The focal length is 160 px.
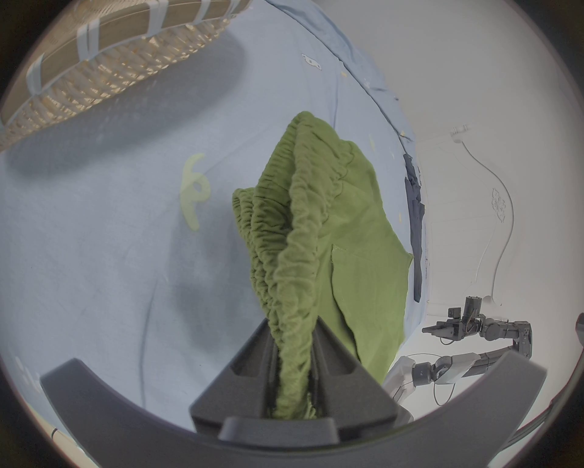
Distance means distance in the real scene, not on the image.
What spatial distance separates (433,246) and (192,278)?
1.24 metres

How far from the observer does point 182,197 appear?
0.09 meters

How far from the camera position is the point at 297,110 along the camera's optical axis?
0.540 ft

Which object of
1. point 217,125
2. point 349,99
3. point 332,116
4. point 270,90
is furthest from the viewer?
point 349,99

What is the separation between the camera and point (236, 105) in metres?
0.11

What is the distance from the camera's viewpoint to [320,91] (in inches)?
8.18

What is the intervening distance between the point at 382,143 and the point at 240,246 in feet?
1.68

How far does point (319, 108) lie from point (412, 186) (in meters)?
0.63

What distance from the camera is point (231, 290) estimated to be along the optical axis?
0.10 m

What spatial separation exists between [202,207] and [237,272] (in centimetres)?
5.1

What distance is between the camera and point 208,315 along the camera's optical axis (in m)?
0.09

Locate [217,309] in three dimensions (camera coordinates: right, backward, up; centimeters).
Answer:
(-5.1, -9.5, -5.2)

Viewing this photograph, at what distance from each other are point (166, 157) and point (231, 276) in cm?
9.3

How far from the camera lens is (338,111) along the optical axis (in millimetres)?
237

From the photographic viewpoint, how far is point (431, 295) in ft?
2.47

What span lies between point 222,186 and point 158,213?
1.86 inches

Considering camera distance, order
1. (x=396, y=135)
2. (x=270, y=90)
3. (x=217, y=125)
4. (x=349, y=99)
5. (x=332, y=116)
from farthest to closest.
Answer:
1. (x=396, y=135)
2. (x=349, y=99)
3. (x=332, y=116)
4. (x=270, y=90)
5. (x=217, y=125)

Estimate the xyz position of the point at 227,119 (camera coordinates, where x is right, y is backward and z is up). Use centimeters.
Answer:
(-5.4, -10.9, 9.6)

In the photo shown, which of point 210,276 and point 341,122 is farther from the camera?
point 341,122

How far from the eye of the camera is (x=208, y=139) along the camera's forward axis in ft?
0.33

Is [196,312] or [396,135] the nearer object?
[196,312]

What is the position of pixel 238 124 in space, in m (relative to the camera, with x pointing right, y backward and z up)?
(-0.046, -0.116, 0.095)

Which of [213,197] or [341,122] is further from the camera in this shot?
[341,122]
